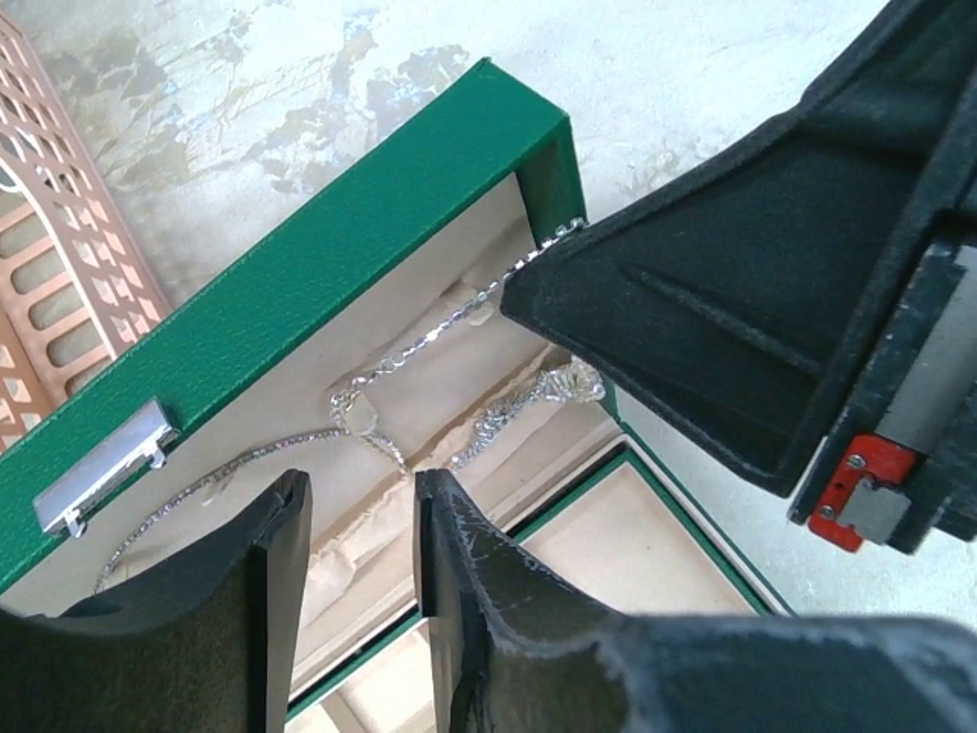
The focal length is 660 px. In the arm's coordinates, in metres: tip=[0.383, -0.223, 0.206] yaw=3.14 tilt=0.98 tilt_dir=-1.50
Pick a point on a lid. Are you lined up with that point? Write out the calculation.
Lid: pixel (252, 313)
Spot straight below the gripper: (427, 476)
Error right in the picture ~ -0.024 m
Error up in the picture ~ 0.037 m
Picture right, in the arm's axes = (cos(yaw), sin(yaw)) = (cos(3.14), sin(3.14)) = (-1.000, 0.002)
Picture up, in the arm's axes = (-sin(yaw), cos(yaw)) = (-0.002, -1.000)
Move = error right * picture right + error up * picture up = -0.024 * (-1.000, 0.002) + 0.037 * (-0.002, -1.000) = (0.024, -0.037) m
Target = tip + move = (0.383, -0.223) + (0.024, -0.037) = (0.407, -0.260) m
Length of the move = sqrt(0.024**2 + (-0.037)**2) = 0.044 m
Lined up (within 0.02 m)? 0.044 >= 0.02, so no
